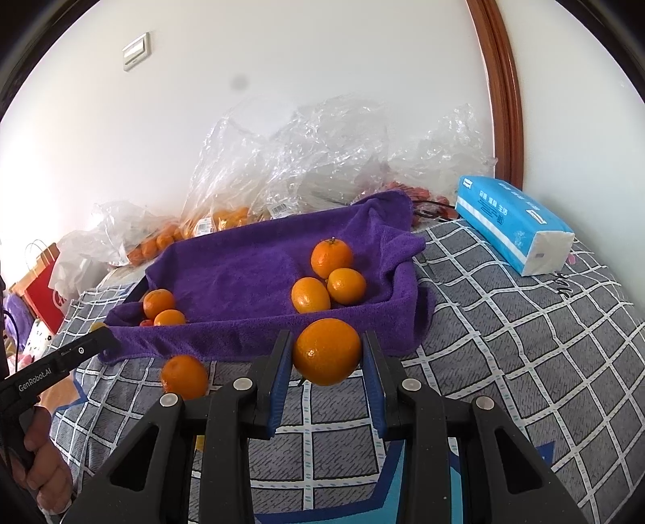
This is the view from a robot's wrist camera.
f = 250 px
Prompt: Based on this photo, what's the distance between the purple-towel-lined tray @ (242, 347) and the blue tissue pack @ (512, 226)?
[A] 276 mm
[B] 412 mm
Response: [A]

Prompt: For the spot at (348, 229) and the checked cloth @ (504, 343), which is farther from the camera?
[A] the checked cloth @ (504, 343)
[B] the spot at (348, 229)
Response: [B]

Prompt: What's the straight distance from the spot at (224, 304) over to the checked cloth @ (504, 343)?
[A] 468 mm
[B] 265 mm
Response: [B]

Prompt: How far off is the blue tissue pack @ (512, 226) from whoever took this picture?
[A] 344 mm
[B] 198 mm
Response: [B]

